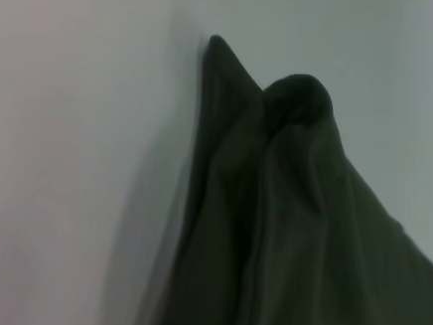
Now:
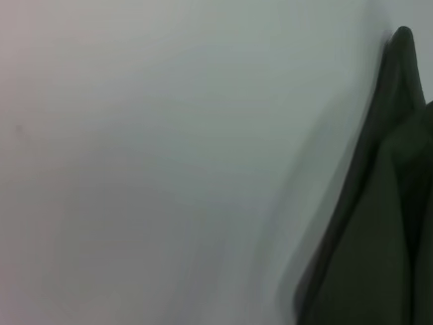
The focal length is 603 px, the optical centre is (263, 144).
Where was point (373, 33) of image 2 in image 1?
[187, 55]
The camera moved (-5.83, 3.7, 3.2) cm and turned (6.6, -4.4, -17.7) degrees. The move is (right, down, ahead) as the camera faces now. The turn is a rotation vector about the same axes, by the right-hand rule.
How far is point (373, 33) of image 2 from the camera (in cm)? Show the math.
Match in image 1: (187, 55)
Lens distortion: small
With the camera's turn undone = (187, 55) rotated by (-6.6, 4.4, 17.7) degrees = (253, 113)
Parallax in x = 253 - 373 = -120 px
Pixels from centre = 253 - 263 = -10 px
Depth = (focal length * move right - pixels from centre * move ahead) / parallax = (603 * (-5.83) - (-10) * 3.2) / (-120) = (-3515.49 - (-32)) / (-120) = -3483.49 / (-120) = 29.0 cm
